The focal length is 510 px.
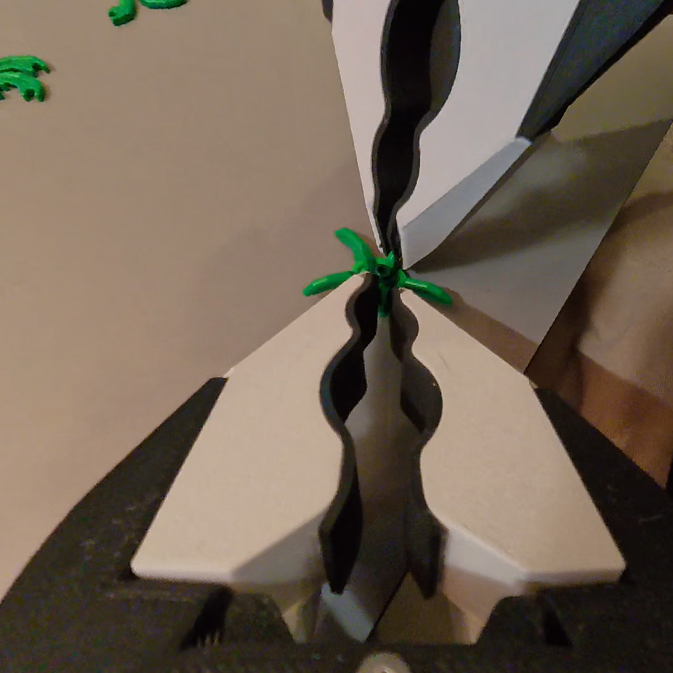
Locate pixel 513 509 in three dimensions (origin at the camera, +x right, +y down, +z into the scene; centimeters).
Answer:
(2.5, 2.5, 7.0)

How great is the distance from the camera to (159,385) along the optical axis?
6.02 inches

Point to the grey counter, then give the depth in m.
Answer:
(81, 321), 0.162 m

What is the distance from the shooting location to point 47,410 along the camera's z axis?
0.15 metres

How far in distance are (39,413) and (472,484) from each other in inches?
4.96

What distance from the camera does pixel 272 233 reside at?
0.17m

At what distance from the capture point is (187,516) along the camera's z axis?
7.4 cm

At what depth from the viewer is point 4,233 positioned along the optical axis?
17.5 cm

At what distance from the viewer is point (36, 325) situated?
0.16 metres

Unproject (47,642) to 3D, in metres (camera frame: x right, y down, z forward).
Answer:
(-0.032, 0.034, 0.061)

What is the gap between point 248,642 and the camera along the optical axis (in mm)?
58

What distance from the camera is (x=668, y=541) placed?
63mm
